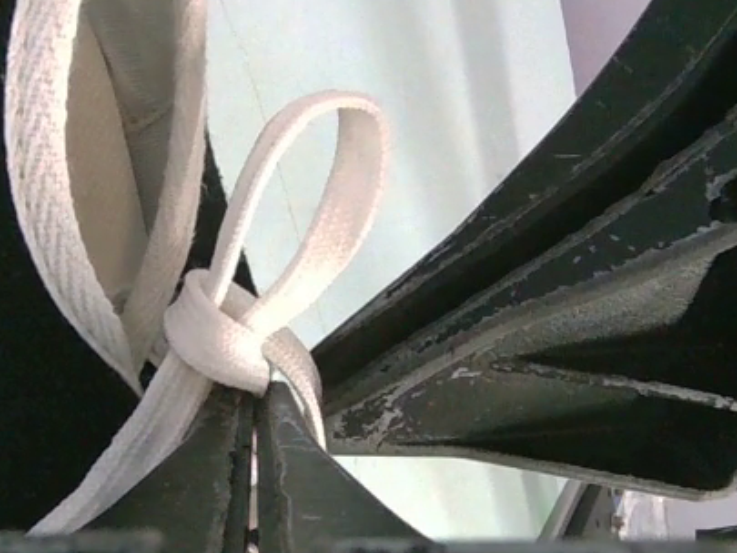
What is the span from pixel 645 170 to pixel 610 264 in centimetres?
2.7

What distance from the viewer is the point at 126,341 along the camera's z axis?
0.360ft

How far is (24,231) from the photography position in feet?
0.308

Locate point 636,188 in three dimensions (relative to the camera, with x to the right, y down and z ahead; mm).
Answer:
(46, -15, 146)

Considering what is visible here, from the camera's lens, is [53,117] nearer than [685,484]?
Yes

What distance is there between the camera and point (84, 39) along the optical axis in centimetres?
12.0

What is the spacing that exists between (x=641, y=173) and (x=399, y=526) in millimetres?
91

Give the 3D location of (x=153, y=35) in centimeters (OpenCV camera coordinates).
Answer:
(-3.4, -3.8, 12.2)

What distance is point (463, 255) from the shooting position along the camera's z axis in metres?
0.147

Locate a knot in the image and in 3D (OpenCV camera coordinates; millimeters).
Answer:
(213, 346), at (-23, 10, 114)

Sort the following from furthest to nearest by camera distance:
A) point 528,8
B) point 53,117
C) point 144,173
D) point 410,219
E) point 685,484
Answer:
point 528,8
point 410,219
point 685,484
point 144,173
point 53,117

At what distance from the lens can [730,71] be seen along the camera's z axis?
0.459 ft

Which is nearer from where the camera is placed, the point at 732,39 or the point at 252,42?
the point at 732,39

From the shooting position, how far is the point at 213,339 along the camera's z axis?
11.4 cm

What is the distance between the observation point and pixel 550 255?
0.437 feet

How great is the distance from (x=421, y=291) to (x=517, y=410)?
0.027 metres

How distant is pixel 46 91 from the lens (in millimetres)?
91
